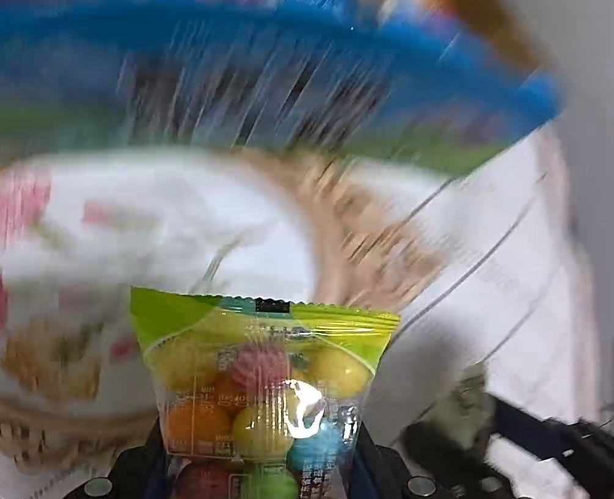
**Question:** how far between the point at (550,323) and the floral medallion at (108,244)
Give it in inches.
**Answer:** 13.6 in

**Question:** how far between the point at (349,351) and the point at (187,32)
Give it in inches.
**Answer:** 4.4 in

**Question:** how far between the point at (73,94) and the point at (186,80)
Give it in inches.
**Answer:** 1.8 in

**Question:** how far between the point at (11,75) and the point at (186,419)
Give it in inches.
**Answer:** 5.2 in

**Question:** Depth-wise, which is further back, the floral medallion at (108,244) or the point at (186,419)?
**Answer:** the floral medallion at (108,244)

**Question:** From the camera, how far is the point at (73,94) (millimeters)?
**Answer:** 119 mm

